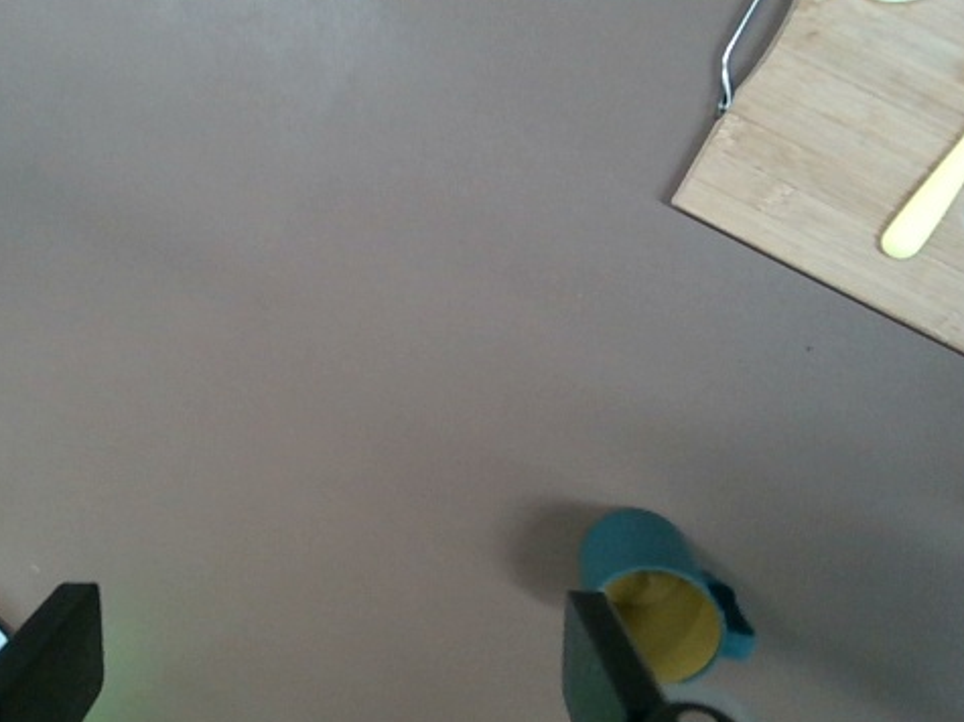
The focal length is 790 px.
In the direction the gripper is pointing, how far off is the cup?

327 millimeters.

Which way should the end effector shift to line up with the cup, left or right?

Right.

